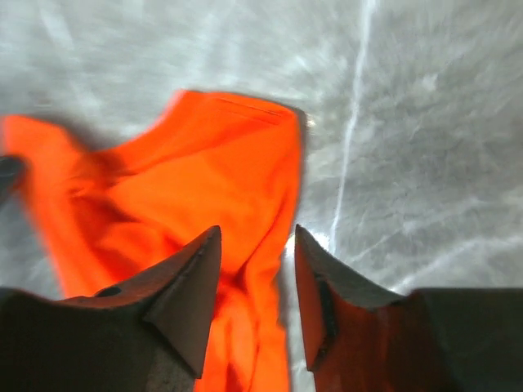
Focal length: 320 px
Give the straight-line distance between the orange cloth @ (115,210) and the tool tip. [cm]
13.6 centimetres
